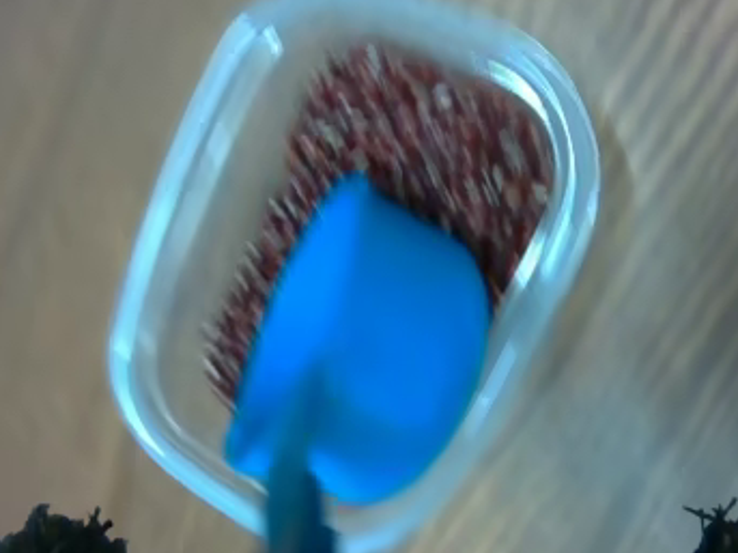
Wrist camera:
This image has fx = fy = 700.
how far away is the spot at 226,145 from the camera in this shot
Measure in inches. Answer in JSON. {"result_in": 8.4}
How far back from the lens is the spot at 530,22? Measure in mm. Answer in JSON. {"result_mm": 242}
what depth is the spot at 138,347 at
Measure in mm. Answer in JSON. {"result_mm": 221}
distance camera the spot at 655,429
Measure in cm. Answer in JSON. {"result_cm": 23.7}
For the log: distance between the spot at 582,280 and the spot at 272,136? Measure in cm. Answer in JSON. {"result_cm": 11.6}
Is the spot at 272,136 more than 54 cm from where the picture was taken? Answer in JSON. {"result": false}
